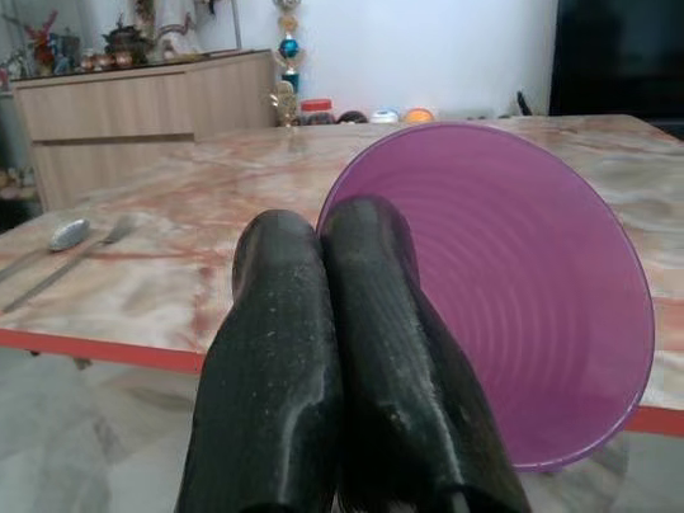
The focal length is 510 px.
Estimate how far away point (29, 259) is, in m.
0.558
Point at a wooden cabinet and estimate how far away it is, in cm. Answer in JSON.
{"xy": [146, 112], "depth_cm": 129.4}
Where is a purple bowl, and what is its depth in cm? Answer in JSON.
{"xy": [506, 286], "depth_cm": 13.8}
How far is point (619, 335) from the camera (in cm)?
11.1
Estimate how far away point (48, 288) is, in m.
0.481
